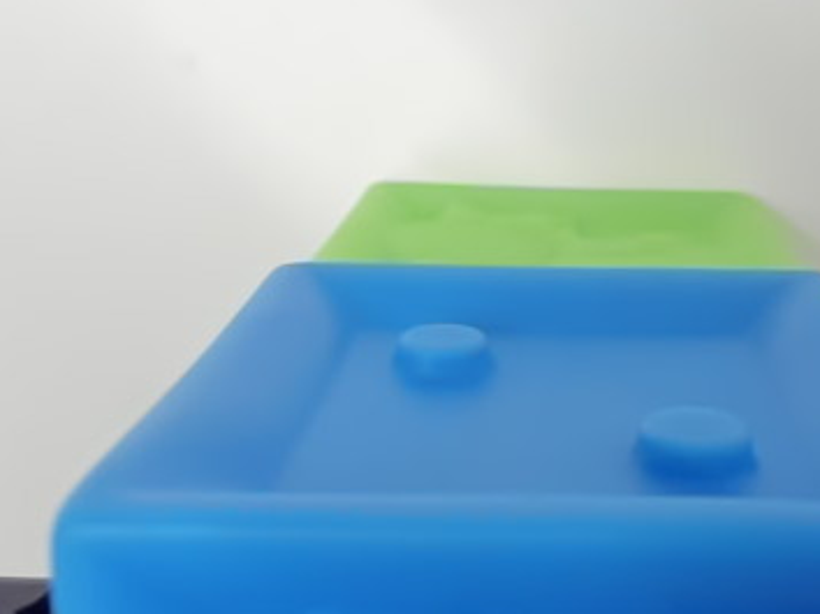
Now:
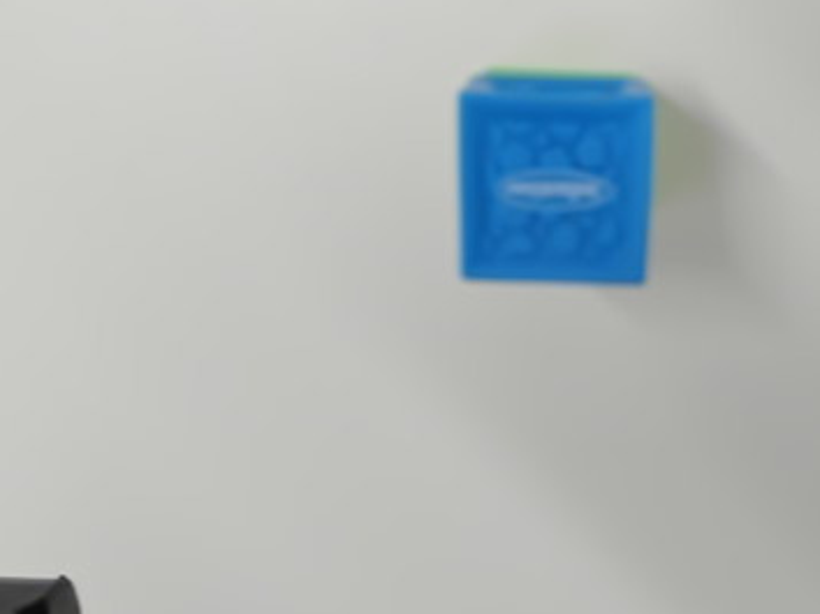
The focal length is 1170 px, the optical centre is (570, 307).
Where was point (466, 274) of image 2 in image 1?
out of view
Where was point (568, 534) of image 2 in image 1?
out of view
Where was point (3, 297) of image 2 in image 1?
out of view
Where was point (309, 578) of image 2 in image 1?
out of view
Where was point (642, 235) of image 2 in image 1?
out of view
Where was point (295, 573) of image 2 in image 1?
out of view
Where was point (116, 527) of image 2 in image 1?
out of view
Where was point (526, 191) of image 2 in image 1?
out of view
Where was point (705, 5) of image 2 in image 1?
out of view
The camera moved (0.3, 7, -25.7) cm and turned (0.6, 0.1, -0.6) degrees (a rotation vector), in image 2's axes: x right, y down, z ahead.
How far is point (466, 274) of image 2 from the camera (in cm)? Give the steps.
Same point in image 1: out of view, so can't triangulate
Depth ≈ 33.3 cm
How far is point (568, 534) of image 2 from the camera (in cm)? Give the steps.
Same point in image 1: out of view, so can't triangulate
Depth ≈ 46.8 cm
